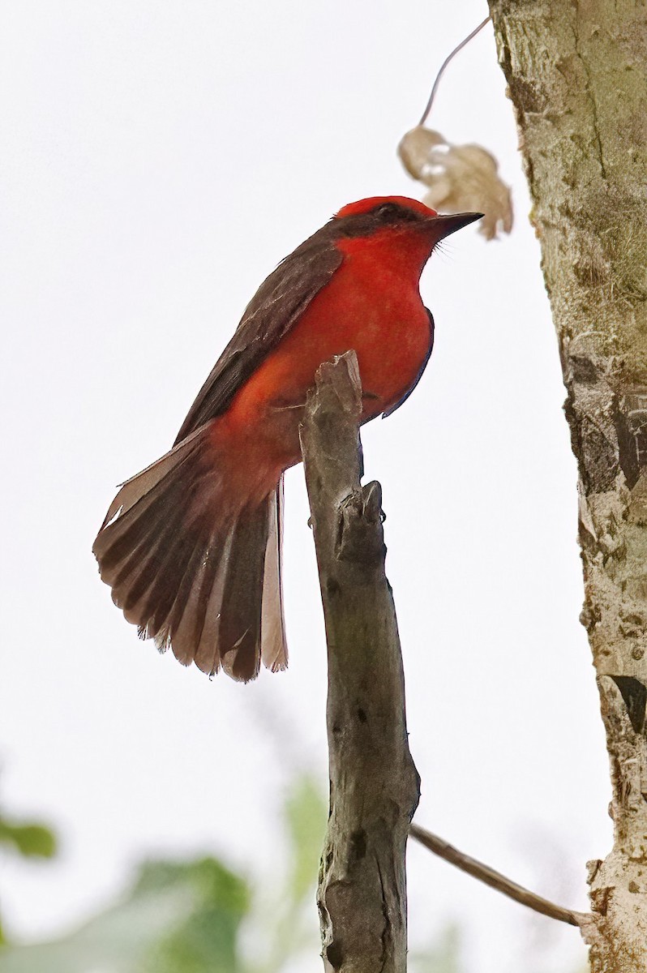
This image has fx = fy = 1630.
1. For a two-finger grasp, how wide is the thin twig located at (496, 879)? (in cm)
About 0.3 centimeters
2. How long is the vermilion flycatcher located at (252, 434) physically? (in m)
About 0.134 meters
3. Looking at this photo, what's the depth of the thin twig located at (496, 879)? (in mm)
About 372 millimeters
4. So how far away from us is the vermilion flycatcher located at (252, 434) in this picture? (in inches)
About 16.6 inches
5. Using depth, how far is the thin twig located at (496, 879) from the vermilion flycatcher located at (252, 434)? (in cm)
About 12.8 centimeters
